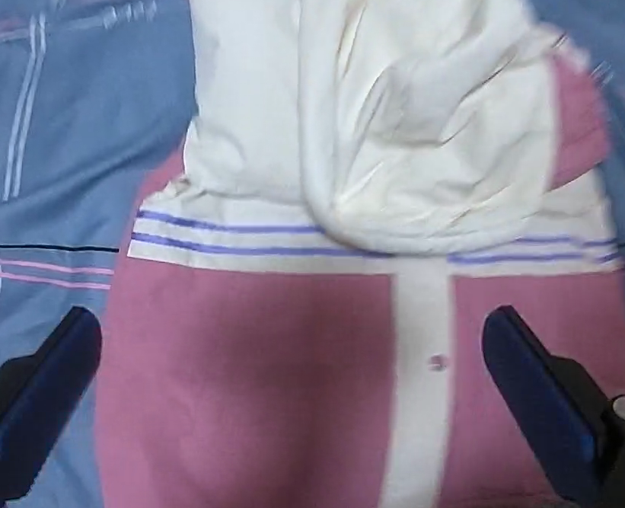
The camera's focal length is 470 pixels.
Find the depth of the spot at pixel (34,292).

approximately 386 mm

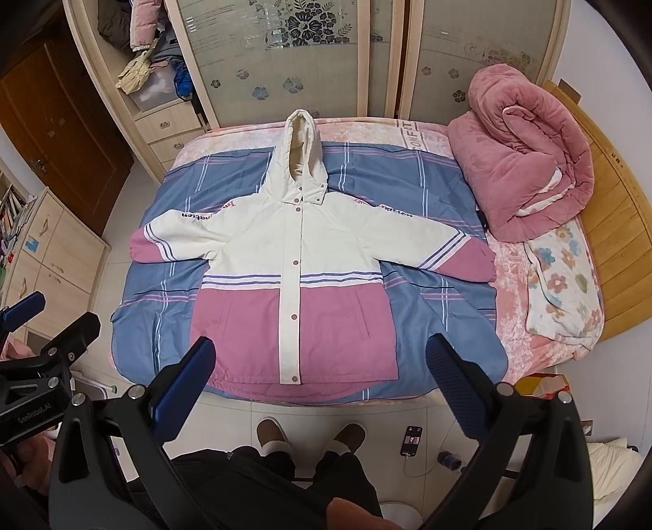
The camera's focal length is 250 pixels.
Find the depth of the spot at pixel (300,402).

approximately 596 mm

